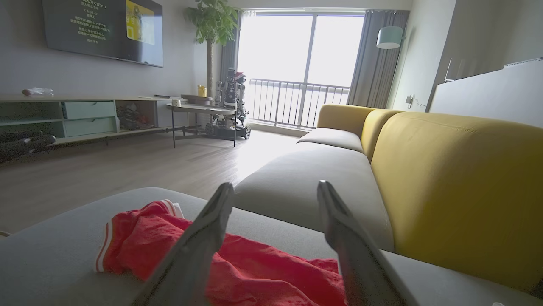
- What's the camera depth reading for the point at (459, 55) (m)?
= 1.41
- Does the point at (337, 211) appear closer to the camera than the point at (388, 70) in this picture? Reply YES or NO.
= YES
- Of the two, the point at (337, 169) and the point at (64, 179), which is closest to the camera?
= point at (337, 169)
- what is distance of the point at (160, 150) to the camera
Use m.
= 2.27
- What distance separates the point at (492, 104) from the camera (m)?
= 0.84
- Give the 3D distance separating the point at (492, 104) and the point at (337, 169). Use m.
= 0.70
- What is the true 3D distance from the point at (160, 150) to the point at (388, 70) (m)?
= 3.48
